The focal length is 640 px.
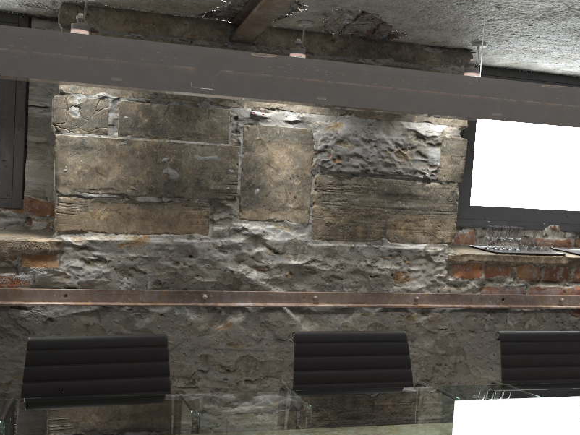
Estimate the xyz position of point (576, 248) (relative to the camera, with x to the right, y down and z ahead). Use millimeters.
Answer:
(1827, 196, 4099)

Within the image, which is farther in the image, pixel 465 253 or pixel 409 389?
pixel 465 253

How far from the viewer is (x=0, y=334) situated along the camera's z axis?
115 inches

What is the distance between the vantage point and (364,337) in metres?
2.54

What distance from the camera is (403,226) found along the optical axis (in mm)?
3378

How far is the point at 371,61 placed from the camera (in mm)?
3253

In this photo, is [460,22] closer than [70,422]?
No

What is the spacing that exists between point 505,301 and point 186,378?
1760mm

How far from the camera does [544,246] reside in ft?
12.2

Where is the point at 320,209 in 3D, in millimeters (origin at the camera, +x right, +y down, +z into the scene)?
(152, -42, 3252)

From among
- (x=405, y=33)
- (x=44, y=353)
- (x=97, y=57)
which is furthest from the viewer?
(x=405, y=33)

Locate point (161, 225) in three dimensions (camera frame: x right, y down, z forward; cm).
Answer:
(-61, 4, 306)

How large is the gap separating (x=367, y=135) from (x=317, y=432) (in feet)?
5.85

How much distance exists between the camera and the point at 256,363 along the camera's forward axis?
3.23 m

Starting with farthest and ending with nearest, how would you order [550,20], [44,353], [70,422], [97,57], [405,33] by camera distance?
[405,33] > [550,20] > [44,353] > [70,422] > [97,57]

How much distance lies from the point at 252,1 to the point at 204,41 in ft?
1.52

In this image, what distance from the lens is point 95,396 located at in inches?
79.7

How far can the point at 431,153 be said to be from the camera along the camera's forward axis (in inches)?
133

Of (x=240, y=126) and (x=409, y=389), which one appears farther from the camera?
(x=240, y=126)

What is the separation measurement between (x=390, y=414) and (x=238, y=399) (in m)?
0.48

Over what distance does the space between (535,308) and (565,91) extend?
2.09m

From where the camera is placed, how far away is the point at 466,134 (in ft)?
12.5

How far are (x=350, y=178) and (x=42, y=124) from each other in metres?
1.59
